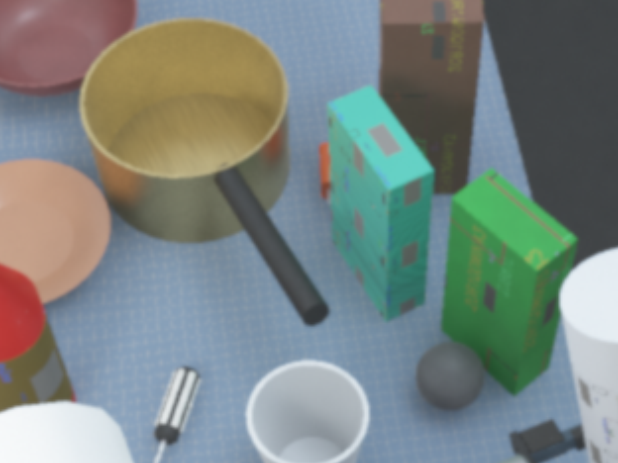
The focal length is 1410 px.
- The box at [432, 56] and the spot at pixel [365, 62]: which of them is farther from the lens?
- the spot at pixel [365, 62]
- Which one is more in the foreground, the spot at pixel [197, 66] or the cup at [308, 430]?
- the cup at [308, 430]
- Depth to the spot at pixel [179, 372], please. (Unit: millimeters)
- 1092 mm
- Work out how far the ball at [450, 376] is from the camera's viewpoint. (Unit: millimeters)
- 1049 mm
